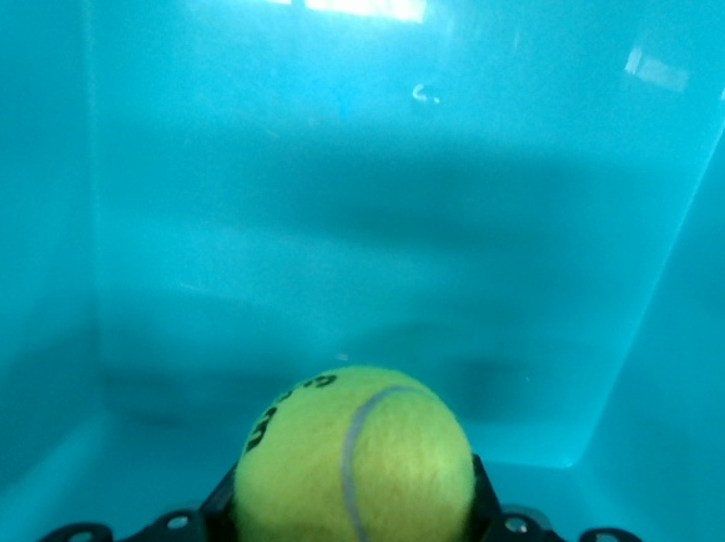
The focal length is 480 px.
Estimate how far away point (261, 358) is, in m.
0.210
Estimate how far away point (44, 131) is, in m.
0.149
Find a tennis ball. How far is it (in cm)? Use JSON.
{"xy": [356, 479], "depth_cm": 10.6}
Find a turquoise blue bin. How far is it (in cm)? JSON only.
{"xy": [519, 204], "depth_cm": 19.2}
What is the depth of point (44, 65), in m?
0.146
